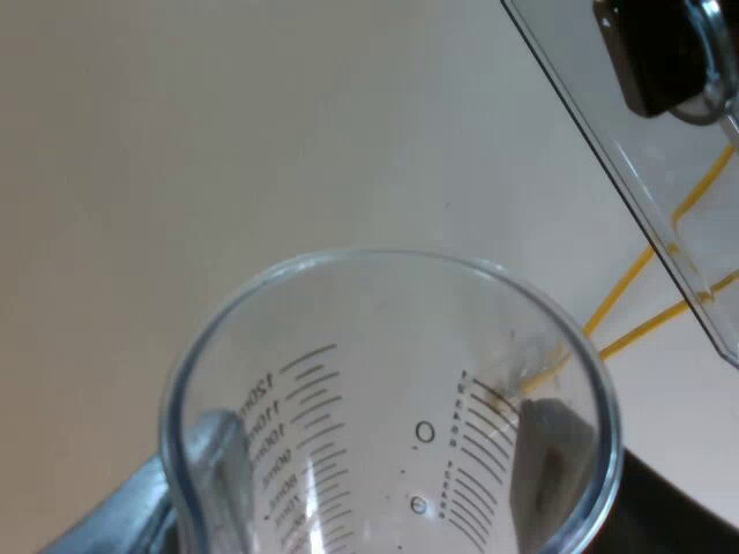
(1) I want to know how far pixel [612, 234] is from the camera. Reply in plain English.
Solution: Depth: 76.4 cm.
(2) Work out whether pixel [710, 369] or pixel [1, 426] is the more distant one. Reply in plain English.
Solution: Pixel [710, 369] sits farther back.
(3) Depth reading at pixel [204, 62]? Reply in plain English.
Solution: It's roughly 64.5 cm from the lens.
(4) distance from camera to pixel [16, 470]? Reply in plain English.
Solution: 66.9 cm from the camera.
